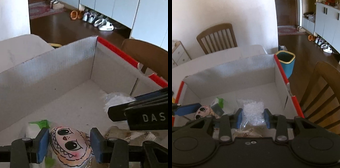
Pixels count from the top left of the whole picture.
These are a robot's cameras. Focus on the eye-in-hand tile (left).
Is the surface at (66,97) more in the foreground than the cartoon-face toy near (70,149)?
nope
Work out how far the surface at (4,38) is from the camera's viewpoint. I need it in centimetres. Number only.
113.4
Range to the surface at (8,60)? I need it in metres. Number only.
0.384
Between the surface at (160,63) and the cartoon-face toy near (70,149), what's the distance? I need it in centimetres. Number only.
42.3
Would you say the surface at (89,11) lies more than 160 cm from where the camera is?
yep
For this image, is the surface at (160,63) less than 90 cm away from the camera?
yep
